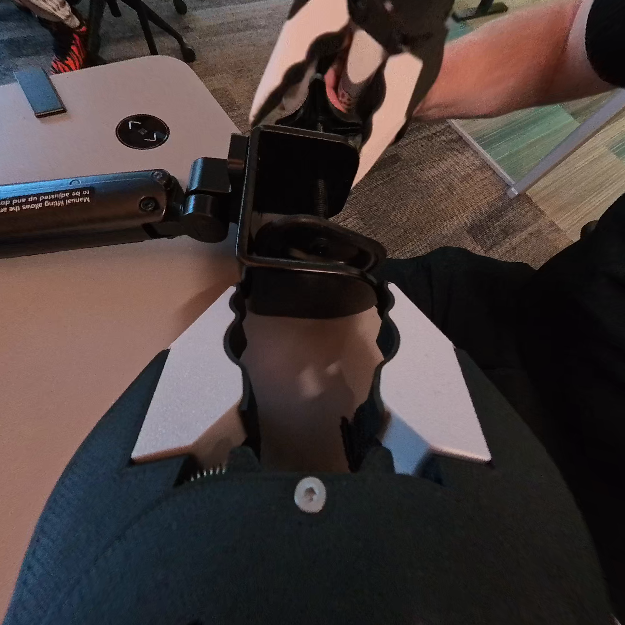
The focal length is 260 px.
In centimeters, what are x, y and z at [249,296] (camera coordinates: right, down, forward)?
(-3.3, -0.8, 13.5)

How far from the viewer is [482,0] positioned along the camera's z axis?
1.864 m

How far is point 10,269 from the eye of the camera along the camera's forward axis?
5.82 inches

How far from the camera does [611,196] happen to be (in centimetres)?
147.5

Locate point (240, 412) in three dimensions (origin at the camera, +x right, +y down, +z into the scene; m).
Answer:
(-0.019, 0.026, 0.069)

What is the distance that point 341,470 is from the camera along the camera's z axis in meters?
0.141

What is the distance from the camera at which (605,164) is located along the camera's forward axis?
1.564 meters

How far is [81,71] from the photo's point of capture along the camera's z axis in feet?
0.660

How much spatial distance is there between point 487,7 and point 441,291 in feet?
9.296

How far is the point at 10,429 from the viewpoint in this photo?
0.124 meters

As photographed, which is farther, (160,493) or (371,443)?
(371,443)

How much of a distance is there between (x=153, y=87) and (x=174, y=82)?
17mm

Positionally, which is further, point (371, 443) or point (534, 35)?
point (534, 35)

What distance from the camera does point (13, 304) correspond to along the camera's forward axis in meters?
0.142

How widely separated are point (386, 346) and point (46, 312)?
0.180 m

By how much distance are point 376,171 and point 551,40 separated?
3.550ft

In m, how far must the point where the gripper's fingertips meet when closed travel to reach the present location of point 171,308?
0.085

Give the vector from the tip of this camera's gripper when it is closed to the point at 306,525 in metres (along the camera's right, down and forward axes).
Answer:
(-0.001, 0.052, -0.106)

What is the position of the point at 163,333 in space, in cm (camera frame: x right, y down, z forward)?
(-8.5, 1.2, 15.0)

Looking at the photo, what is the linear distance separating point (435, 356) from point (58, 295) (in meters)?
0.195

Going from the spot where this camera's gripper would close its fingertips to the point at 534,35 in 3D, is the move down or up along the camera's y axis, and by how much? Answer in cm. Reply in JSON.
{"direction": "up", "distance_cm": 26.4}

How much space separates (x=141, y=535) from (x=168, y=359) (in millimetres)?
50

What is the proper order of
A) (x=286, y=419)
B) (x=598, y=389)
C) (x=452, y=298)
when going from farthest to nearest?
(x=452, y=298), (x=598, y=389), (x=286, y=419)

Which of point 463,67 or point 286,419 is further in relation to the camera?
point 463,67

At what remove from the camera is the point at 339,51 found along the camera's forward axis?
205mm

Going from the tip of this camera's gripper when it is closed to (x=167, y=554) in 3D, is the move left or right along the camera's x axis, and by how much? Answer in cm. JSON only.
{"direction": "left", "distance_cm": 2.3}

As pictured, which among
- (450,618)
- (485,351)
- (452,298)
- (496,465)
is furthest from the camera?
(452,298)
